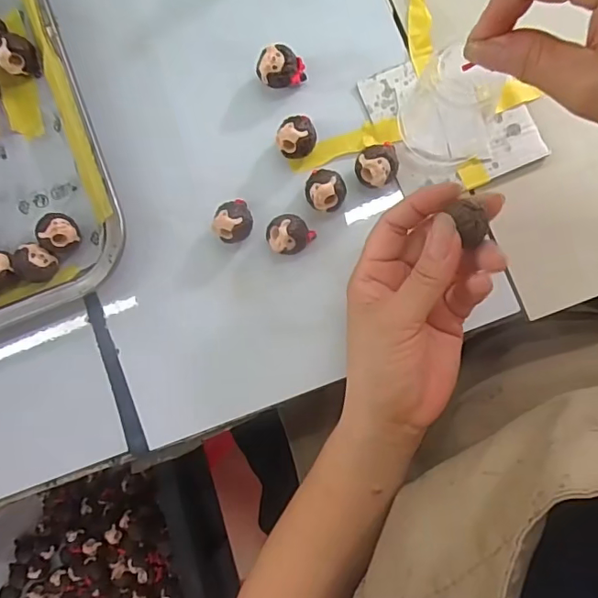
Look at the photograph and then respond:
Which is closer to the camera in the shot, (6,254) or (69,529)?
(6,254)

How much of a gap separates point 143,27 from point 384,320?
260mm

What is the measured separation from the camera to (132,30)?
0.346m

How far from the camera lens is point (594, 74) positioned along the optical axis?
207 millimetres

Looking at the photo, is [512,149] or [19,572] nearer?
[512,149]

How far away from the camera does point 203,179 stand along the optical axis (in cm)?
33.8

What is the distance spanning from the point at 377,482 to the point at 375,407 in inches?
2.16

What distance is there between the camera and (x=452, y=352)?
294 millimetres

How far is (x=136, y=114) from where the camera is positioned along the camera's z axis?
0.336 meters

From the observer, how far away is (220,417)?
33.6 cm

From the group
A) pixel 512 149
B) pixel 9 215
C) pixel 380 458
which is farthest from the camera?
pixel 9 215

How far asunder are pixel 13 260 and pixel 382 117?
255 millimetres

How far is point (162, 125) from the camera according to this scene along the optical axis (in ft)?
1.110

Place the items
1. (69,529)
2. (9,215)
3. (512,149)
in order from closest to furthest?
1. (512,149)
2. (9,215)
3. (69,529)

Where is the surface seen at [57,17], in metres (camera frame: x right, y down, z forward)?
(-0.159, -0.185, 0.339)

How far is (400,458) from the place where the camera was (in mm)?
291

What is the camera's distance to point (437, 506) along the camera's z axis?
0.253 meters

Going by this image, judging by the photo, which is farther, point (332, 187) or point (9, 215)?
point (9, 215)

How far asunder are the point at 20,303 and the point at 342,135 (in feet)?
0.762

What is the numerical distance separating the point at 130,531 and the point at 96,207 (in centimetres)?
41.0

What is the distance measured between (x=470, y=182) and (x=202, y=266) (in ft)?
0.580

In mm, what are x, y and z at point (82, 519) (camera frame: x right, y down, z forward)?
(-261, 265, 619)

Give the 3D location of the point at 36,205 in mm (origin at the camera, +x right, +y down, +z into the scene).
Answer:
(-179, -63, 350)
